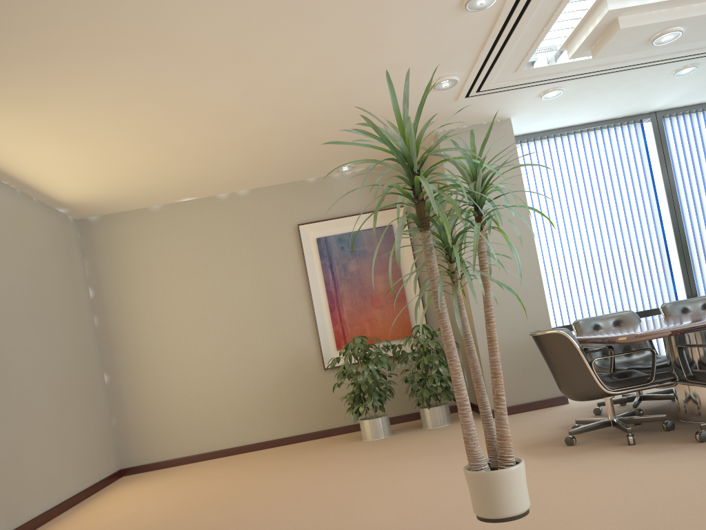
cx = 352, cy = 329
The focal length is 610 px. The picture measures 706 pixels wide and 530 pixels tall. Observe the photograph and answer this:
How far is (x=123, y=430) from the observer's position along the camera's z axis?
706 centimetres

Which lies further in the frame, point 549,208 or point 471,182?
point 549,208

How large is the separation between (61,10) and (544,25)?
3.23 meters

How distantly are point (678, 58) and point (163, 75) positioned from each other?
179 inches

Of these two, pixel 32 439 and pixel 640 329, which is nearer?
pixel 640 329

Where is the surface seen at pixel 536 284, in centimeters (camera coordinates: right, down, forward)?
(191, -47, 634)

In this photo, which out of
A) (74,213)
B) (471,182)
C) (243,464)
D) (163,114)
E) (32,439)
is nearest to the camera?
(471,182)

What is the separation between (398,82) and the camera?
496 cm

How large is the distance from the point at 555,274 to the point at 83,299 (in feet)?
17.8

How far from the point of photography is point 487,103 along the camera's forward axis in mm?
5833

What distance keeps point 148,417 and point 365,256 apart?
315 cm

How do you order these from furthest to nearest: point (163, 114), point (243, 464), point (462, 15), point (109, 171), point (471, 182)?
point (243, 464)
point (109, 171)
point (163, 114)
point (462, 15)
point (471, 182)

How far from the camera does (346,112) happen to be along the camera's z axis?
5.38 m

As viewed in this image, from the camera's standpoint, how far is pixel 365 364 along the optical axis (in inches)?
242

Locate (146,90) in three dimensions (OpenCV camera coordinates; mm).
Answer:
(-1463, -1691, 4306)

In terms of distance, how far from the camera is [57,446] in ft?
18.5

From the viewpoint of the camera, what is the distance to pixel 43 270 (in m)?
6.01

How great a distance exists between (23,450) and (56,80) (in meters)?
2.95

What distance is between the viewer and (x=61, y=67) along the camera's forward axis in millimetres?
3806

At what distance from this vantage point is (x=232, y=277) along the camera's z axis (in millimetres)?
7160

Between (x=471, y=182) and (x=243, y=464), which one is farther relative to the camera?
(x=243, y=464)

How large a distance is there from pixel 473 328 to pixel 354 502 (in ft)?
9.59

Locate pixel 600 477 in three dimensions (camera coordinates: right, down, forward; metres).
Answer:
(1.41, 0.84, 3.47)
